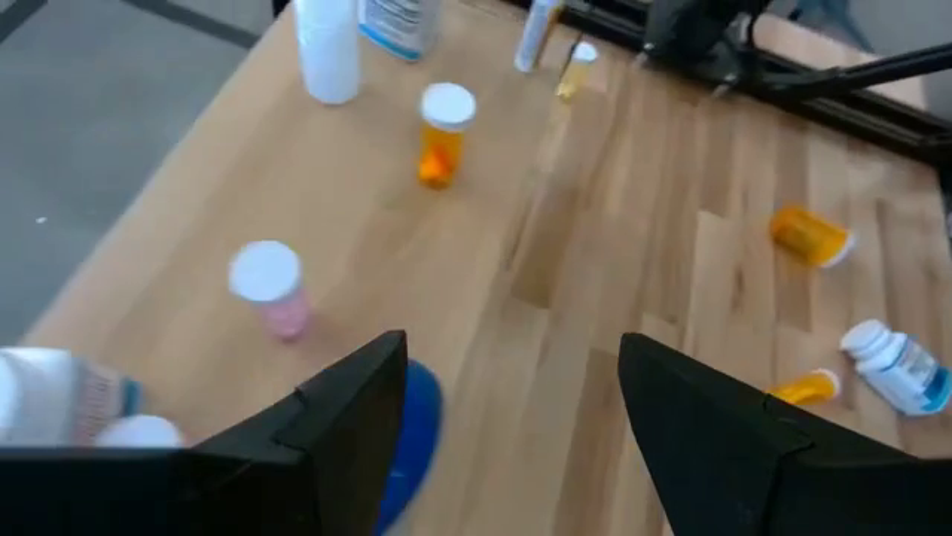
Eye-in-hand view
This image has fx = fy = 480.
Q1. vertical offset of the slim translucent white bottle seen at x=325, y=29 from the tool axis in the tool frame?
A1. up: 0.091 m

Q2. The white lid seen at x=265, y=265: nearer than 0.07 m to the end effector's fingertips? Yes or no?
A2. no

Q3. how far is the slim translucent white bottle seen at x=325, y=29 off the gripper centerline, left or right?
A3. left: 0.095 m

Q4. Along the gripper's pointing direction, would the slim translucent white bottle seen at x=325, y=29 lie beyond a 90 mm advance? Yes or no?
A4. yes

